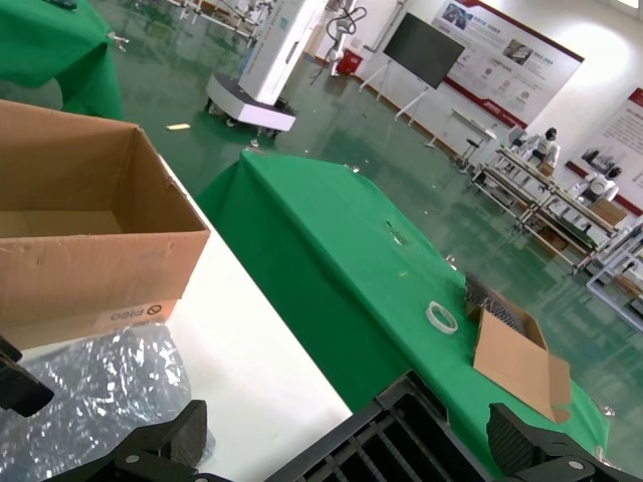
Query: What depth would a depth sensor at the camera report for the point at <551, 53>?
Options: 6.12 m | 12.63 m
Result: 6.12 m
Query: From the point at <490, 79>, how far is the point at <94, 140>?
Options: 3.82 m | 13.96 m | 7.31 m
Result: 7.31 m
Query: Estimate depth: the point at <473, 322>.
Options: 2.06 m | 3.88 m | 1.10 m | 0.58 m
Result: 1.10 m
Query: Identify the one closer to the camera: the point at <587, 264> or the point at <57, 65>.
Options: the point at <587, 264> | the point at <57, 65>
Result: the point at <57, 65>
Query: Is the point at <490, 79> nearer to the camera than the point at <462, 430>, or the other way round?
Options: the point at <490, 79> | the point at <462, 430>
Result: the point at <462, 430>
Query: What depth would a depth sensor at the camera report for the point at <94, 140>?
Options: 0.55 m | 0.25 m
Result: 0.55 m
